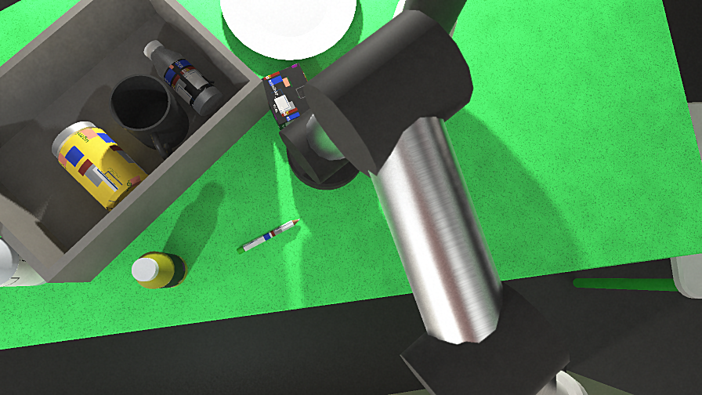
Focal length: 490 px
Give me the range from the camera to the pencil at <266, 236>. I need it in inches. 29.8 in
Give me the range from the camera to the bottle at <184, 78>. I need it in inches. 29.2 in
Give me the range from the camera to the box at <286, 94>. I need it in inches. 30.6 in
